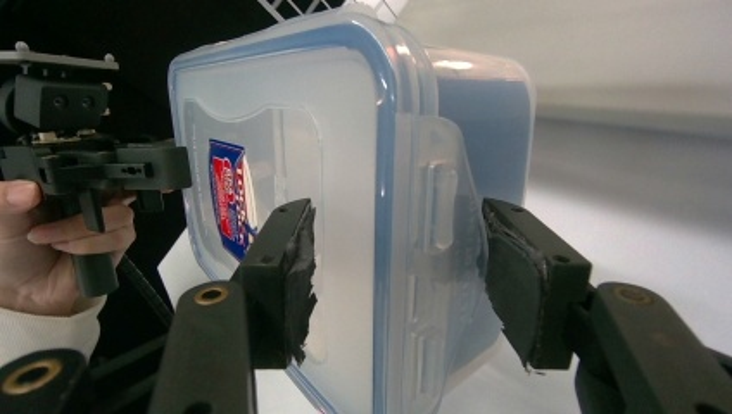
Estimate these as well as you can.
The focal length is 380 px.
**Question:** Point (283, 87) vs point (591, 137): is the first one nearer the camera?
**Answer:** yes

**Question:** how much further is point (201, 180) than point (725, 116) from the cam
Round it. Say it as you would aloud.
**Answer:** eight centimetres

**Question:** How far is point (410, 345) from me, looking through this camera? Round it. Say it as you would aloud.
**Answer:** nine centimetres

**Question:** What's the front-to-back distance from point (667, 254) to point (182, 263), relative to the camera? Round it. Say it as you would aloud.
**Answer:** twenty-nine centimetres

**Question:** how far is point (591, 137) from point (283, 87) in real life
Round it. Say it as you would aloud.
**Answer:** seventeen centimetres

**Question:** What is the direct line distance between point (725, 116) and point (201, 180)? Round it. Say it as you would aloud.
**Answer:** twenty-six centimetres

